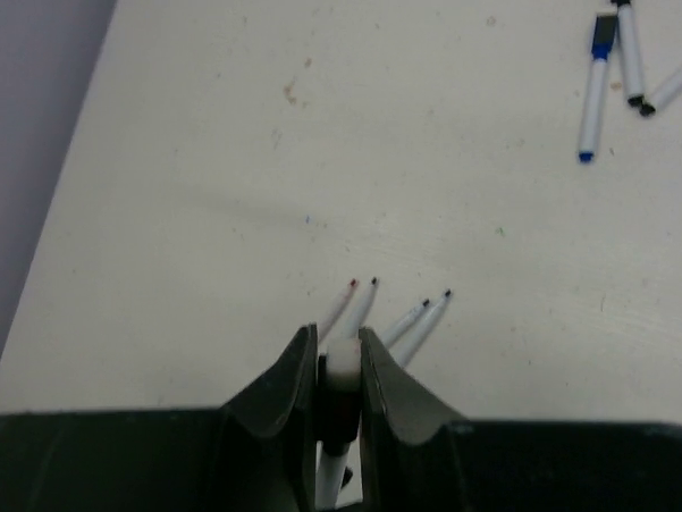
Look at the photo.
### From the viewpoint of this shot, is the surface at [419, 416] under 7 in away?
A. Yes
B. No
A

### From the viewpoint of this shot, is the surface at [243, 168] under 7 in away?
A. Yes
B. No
B

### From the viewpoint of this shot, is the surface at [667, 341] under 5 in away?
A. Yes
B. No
B

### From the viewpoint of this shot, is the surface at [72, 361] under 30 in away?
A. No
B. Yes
B

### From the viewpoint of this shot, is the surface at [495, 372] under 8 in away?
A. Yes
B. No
B

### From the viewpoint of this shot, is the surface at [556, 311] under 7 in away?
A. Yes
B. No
B

